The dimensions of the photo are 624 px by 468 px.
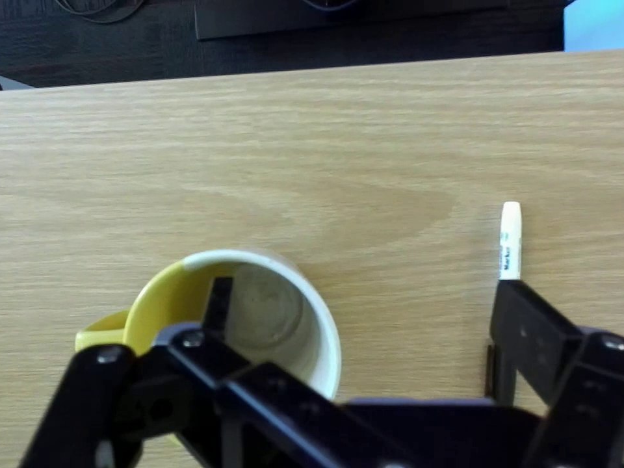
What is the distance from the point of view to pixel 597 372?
10.0 cm

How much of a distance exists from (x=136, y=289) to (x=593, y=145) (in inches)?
11.93

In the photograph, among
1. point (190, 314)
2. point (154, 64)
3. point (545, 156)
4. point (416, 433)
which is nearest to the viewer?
point (416, 433)

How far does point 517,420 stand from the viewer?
9.4 cm

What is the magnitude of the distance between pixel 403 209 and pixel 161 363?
221 mm

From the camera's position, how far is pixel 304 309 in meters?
0.311

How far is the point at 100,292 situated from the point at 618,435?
308 mm

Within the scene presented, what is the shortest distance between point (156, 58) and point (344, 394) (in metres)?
0.944

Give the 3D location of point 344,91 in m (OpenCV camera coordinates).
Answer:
(0.020, -0.089, 0.299)

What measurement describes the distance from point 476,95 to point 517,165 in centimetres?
5.0

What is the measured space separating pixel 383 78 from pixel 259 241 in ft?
0.422

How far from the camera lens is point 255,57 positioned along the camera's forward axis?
102.2cm

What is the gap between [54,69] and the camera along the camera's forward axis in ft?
3.461

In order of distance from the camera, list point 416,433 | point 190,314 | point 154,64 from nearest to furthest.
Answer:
point 416,433
point 190,314
point 154,64

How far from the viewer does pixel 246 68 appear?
1.027 metres

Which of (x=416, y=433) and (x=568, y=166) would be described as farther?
(x=568, y=166)

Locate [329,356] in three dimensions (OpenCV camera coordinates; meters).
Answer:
(0.008, 0.055, 0.215)

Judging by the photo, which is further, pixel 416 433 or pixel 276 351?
pixel 276 351

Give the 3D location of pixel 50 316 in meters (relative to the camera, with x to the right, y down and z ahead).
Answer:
(-0.183, 0.058, 0.322)

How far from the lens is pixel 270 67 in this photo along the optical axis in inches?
40.29

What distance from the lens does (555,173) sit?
301mm

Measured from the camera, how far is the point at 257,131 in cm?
30.4

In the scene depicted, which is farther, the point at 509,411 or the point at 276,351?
the point at 276,351
